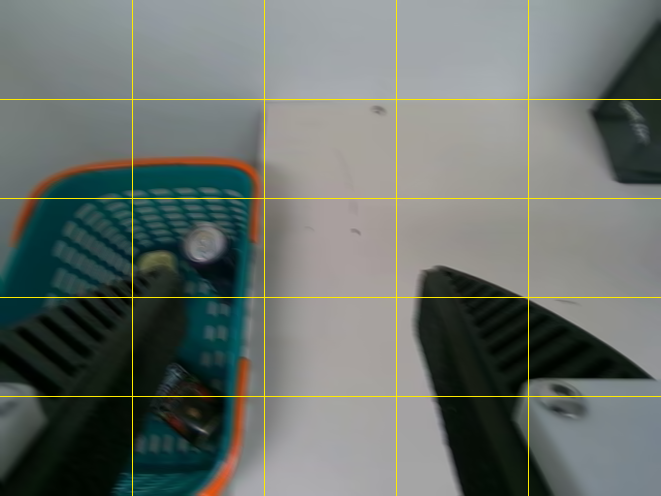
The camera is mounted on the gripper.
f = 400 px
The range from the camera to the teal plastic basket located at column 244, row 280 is 41 cm.
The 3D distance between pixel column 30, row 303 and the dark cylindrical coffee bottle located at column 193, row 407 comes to 22 cm.
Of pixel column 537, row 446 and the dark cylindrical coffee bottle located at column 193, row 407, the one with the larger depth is the dark cylindrical coffee bottle located at column 193, row 407.
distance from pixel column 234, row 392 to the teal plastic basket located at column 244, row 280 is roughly 11 cm
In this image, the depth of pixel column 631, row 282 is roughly 46 cm.
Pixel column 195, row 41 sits 51 cm from the camera.
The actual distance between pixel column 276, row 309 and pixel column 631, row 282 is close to 41 cm.
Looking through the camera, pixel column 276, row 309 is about 46 cm away.
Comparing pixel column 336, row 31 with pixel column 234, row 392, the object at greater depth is pixel column 336, row 31.
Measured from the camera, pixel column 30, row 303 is 44 cm away.
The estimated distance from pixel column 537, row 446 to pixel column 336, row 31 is 53 cm.
